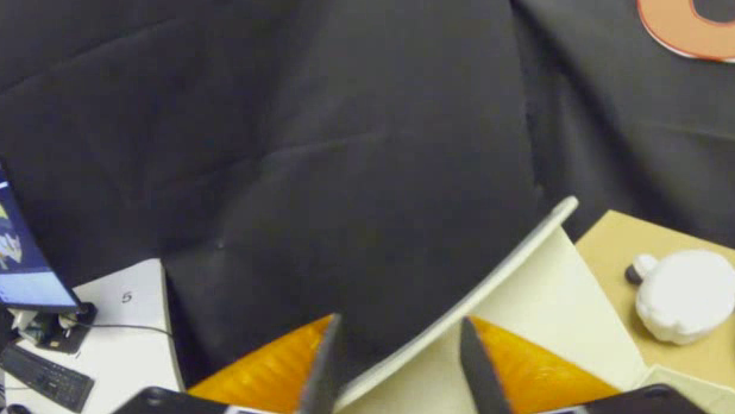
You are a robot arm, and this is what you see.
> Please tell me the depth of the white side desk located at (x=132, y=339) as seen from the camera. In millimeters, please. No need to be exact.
approximately 676 millimetres
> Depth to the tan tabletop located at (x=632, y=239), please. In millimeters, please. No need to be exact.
approximately 601 millimetres
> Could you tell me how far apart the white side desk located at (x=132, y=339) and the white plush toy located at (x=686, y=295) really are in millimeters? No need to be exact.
approximately 988 millimetres
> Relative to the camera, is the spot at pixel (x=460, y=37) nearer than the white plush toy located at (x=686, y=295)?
no
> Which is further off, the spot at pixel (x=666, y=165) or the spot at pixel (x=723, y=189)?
the spot at pixel (x=666, y=165)
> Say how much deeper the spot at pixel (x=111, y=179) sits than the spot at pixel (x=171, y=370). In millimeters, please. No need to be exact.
approximately 134 millimetres
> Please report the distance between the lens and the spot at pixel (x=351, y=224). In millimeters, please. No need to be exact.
approximately 871 millimetres
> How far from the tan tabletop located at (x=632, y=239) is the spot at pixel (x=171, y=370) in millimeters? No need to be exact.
approximately 913 millimetres
